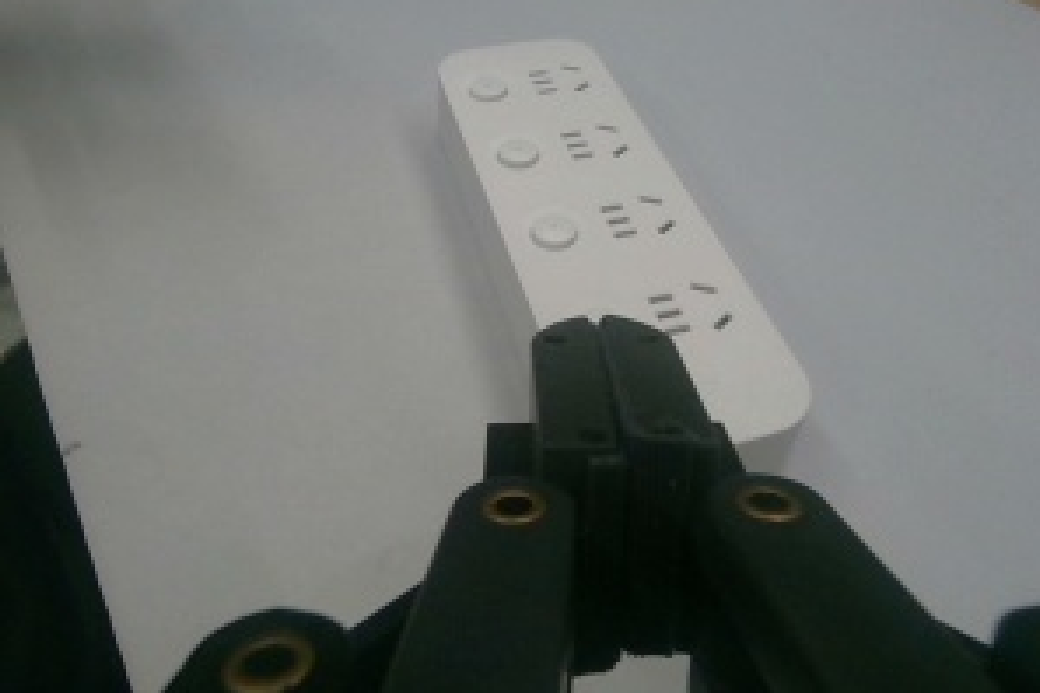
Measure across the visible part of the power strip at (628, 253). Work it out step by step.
Physical size ≈ 7.3 cm
Opposite edges: (514, 327), (697, 210)
Size in the image = √((697 − 514)² + (327 − 210)²) = 217 px
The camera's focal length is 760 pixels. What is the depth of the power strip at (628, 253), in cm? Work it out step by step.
Distance = focal length × physical size ÷ size in the image = 760 × 7.3 ÷ 217 = 25.6 cm
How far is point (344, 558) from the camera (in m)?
0.21
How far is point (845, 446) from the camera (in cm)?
23.3
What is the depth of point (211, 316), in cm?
26.0
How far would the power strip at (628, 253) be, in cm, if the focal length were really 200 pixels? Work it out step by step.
Distance = focal length × physical size ÷ size in the image = 200 × 7.3 ÷ 217 = 6.7 cm
